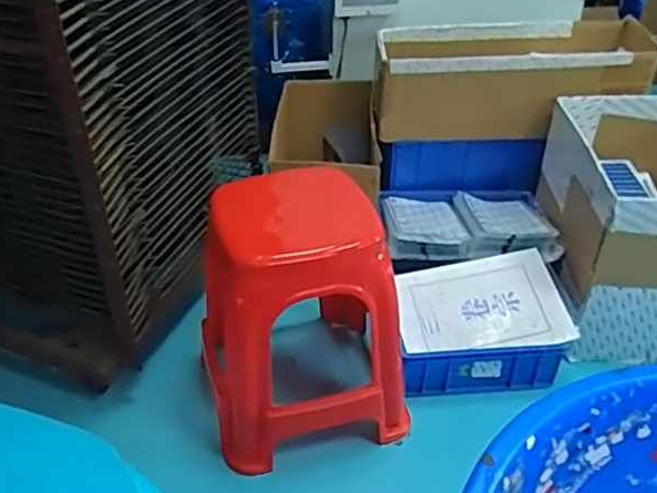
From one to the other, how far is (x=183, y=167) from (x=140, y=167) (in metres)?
0.186

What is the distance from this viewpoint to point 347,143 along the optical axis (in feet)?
5.965

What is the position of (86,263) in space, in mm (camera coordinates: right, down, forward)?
(-488, 33, 1297)

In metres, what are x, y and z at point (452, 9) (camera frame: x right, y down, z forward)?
(0.313, -0.609, 1.738)

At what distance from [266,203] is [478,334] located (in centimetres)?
53.1

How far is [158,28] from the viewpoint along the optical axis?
115.7cm

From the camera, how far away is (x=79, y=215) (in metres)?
1.195

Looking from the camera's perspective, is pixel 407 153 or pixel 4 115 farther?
pixel 407 153

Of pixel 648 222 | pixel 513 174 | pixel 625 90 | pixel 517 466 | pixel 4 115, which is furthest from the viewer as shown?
pixel 513 174

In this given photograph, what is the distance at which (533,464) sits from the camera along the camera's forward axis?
0.666 metres

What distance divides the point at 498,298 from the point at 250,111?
694 mm

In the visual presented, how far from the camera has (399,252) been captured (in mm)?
1484

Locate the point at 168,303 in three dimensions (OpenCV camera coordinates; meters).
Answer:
(-0.358, 0.126, 1.456)

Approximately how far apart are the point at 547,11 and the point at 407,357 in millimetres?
1091

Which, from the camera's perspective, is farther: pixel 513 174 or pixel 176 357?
pixel 513 174

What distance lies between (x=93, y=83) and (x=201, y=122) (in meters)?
0.402

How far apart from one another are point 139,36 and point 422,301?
78.2cm

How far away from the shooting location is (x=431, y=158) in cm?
163.3

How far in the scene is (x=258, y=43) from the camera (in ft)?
6.815

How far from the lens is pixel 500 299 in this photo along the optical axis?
1417 mm

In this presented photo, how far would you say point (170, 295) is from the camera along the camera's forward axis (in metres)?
1.455

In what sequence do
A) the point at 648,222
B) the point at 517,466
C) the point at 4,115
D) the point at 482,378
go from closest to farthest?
the point at 517,466
the point at 4,115
the point at 648,222
the point at 482,378
